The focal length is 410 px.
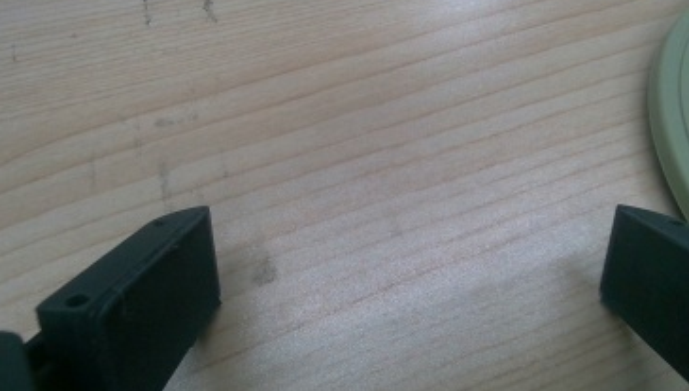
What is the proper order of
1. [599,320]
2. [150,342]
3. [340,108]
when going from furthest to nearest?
[340,108]
[599,320]
[150,342]

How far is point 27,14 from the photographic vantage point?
0.149 m

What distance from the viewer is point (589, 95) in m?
0.123

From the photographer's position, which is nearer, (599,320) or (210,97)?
(599,320)

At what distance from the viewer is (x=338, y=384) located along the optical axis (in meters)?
0.093

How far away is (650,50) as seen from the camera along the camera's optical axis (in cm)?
13.0

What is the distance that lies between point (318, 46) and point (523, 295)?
0.324 ft

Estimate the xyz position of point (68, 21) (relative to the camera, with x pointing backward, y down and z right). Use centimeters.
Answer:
(-14.7, -6.0, -9.5)

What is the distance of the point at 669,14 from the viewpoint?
0.449 ft

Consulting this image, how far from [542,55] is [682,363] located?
101 millimetres

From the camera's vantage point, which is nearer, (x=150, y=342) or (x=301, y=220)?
(x=150, y=342)

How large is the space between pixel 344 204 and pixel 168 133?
5.7cm

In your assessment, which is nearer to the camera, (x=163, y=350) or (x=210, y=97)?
(x=163, y=350)

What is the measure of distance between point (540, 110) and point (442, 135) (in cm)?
3.2

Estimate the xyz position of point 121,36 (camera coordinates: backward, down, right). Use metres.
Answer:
(-0.142, -0.054, -0.075)

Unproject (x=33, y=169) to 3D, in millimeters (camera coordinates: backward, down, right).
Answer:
(-121, -8, -88)

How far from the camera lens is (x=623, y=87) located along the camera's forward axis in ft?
0.407

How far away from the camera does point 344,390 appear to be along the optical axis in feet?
0.302

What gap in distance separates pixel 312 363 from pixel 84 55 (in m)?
0.124

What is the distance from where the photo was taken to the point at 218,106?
128 mm

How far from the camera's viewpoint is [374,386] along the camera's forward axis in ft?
0.302

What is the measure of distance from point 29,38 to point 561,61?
17.8 cm

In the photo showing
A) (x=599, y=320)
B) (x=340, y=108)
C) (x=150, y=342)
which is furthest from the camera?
(x=340, y=108)
